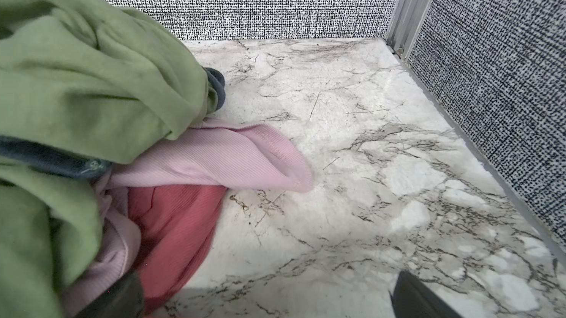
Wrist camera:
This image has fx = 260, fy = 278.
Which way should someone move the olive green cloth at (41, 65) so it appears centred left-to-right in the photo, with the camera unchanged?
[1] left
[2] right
[2]
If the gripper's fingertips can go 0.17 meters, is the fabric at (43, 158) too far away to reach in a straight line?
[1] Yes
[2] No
[2]
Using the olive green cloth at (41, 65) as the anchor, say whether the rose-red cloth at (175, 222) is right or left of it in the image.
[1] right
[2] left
[1]
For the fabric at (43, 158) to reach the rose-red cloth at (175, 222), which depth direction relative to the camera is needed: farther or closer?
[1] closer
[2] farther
[2]
